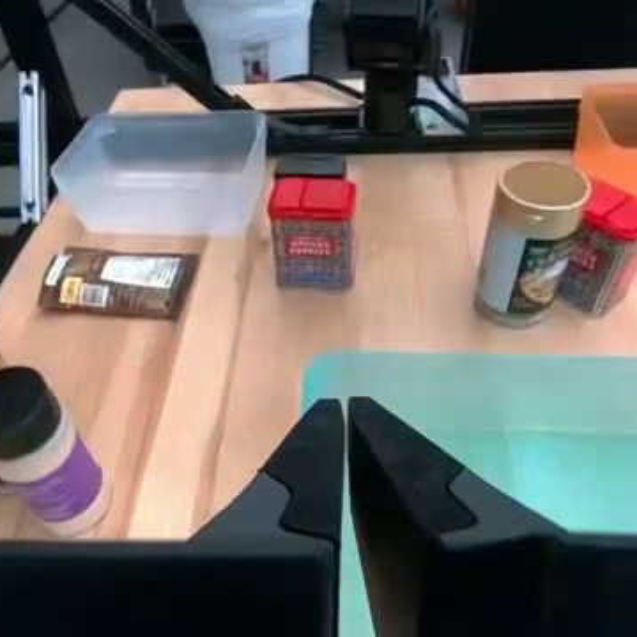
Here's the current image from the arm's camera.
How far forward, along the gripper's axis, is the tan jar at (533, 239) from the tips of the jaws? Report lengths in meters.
Approx. 0.272 meters.
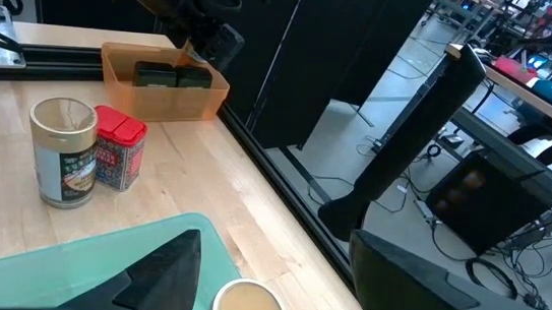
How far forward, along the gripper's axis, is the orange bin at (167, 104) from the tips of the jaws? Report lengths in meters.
Approx. 0.427 meters.
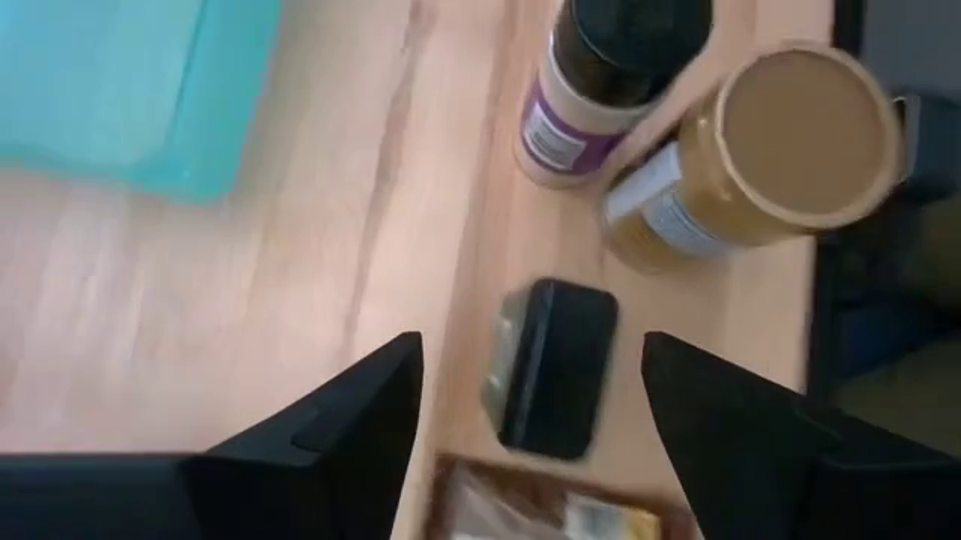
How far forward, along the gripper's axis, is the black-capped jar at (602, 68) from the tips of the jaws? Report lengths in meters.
Approx. 0.058 meters.
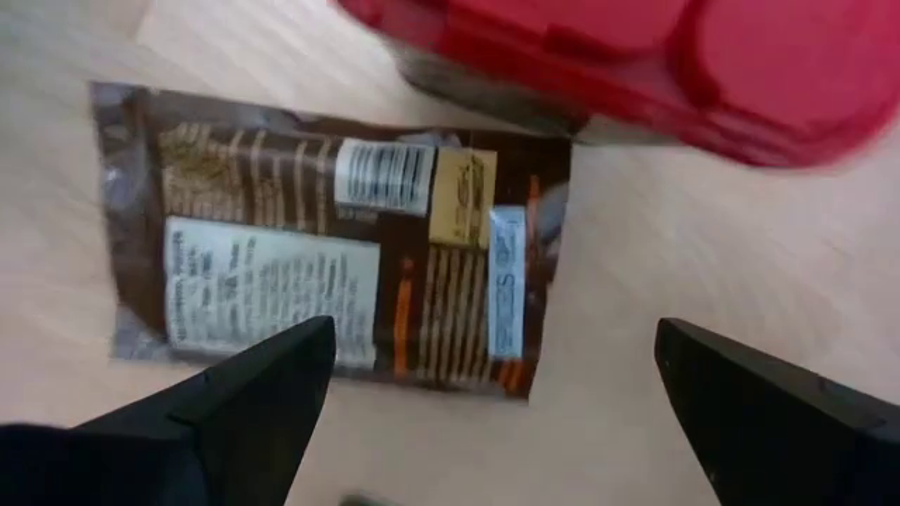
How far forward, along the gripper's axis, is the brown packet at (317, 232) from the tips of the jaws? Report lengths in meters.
Approx. 0.024 meters.
